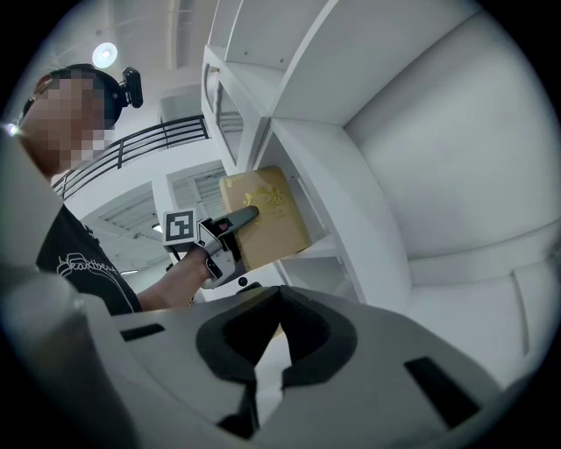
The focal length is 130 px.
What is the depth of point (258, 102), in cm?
19.6
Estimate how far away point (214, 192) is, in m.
2.575
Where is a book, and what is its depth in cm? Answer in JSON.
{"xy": [277, 234], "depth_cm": 29.3}
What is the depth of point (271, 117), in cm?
19.5
